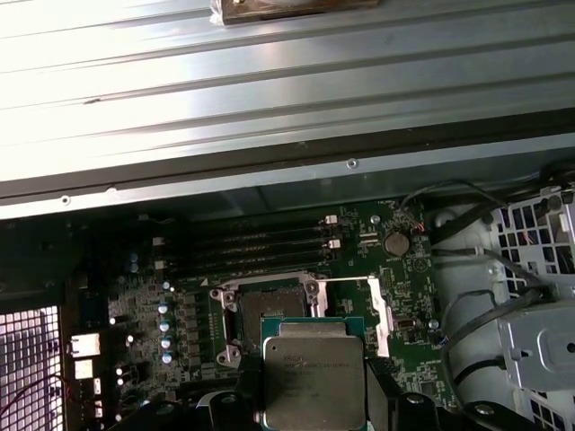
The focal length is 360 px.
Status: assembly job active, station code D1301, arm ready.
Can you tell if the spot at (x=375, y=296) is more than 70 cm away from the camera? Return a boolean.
False
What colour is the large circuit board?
The large circuit board is green.
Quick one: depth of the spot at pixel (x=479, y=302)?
Around 31.1 cm
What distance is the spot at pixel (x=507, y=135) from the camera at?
Around 16.5 cm
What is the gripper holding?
The gripper is holding a computer processor with a metal top.
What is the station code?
D1301
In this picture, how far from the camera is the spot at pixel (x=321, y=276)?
Around 30.5 cm
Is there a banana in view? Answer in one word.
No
